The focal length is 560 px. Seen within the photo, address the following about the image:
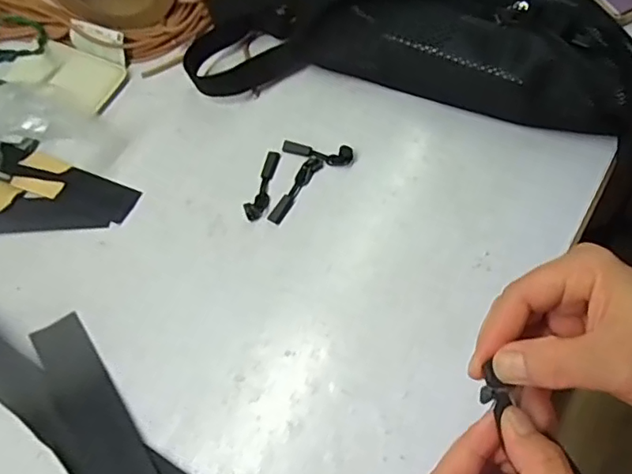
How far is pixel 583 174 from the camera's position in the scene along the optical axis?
39.7 cm

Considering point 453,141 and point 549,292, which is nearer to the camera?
point 549,292

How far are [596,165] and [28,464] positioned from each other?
435mm

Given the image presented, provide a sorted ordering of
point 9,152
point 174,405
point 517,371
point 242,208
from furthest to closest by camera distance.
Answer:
point 9,152 → point 242,208 → point 174,405 → point 517,371

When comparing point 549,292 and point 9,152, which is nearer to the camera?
point 549,292

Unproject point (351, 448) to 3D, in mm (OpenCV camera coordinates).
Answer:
(24, 130, 351)

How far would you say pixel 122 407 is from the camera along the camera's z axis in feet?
1.284

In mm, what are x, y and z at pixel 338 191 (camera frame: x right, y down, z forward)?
(19, -35, 431)

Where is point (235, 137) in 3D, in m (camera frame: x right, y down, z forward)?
(-0.064, -0.082, 0.472)

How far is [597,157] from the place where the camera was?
0.397 meters

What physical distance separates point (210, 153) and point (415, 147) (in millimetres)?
166

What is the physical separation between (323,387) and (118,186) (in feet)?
0.759

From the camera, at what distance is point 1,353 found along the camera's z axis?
1.384 ft

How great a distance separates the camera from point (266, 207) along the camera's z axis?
17.21 inches

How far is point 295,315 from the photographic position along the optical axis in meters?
0.394

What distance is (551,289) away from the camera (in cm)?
25.7

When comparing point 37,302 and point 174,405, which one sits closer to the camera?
point 174,405

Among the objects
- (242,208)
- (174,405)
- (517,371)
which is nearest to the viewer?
(517,371)

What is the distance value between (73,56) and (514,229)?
1.356 feet

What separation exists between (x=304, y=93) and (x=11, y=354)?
0.283 m

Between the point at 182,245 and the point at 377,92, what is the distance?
7.80 inches

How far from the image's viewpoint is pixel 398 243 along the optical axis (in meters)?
0.403

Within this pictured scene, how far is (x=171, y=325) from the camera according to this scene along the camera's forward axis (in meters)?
0.410
